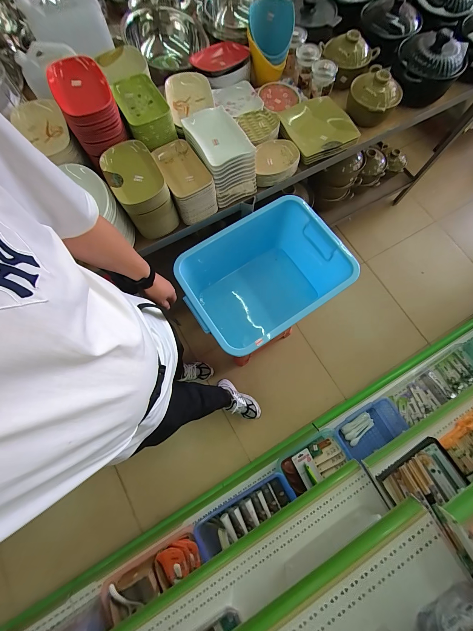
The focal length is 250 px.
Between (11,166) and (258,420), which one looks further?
(258,420)

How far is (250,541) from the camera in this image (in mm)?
773

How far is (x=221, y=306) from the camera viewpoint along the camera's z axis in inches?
41.94

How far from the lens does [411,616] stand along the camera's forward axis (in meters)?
0.483

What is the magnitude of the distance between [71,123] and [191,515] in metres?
1.427

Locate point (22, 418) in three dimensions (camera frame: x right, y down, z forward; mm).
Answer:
(-184, 89, 217)

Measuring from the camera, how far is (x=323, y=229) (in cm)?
82.1

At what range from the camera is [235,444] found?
127.9cm

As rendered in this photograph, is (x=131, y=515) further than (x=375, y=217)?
No

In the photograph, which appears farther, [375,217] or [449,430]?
[375,217]

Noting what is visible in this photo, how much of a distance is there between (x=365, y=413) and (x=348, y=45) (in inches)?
57.19

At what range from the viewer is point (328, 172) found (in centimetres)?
119.8

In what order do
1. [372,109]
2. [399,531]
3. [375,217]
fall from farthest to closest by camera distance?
[375,217] → [372,109] → [399,531]

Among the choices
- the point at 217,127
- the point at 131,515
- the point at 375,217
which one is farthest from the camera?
the point at 375,217

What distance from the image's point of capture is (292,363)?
55.30 inches

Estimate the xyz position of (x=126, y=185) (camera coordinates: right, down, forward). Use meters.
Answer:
(-0.291, -0.345, 0.661)

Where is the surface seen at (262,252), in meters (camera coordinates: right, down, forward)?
(0.108, -0.256, 1.024)

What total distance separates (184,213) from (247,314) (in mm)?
496

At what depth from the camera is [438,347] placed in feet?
4.264

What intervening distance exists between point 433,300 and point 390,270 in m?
0.289

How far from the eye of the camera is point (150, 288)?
23.81 inches

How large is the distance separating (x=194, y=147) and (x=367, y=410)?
1.222 m

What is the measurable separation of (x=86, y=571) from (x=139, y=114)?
171.4cm
